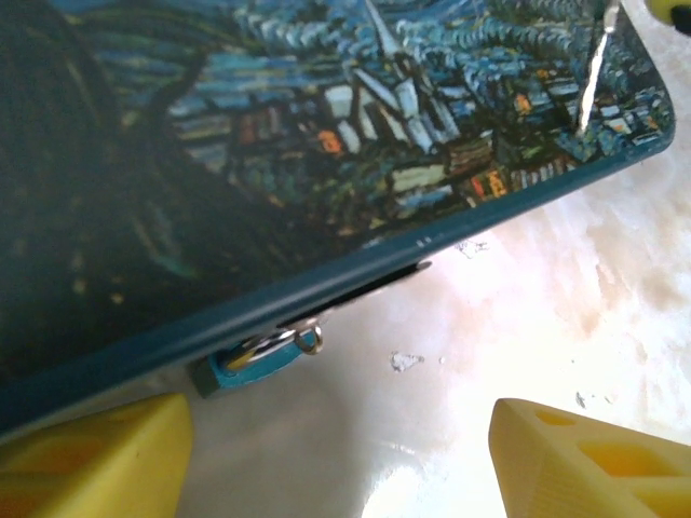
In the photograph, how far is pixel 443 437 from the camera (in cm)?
12.7

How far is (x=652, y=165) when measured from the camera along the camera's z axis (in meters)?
0.239

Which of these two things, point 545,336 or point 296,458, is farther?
point 545,336

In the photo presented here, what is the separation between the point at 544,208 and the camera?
182mm

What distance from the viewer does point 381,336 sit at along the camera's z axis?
12.8cm

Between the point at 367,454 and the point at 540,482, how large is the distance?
2.04 inches

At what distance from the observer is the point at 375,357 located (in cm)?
12.5

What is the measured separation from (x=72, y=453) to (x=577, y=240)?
19.3cm

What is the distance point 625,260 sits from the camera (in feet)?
0.649

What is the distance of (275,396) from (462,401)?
6.1 cm

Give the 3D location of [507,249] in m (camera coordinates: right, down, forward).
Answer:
(0.066, -0.005, 0.164)

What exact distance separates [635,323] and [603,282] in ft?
0.080

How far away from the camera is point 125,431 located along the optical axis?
73 millimetres

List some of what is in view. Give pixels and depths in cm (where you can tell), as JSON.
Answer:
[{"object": "padlock", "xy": [251, 365]}, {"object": "marbled table", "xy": [518, 313], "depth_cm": 15.6}]

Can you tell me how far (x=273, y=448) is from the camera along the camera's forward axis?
105mm

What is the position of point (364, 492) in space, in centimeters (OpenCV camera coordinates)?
(0.7, 6.1, 11.1)

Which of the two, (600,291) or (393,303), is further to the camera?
(600,291)

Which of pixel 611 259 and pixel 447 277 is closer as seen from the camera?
pixel 447 277
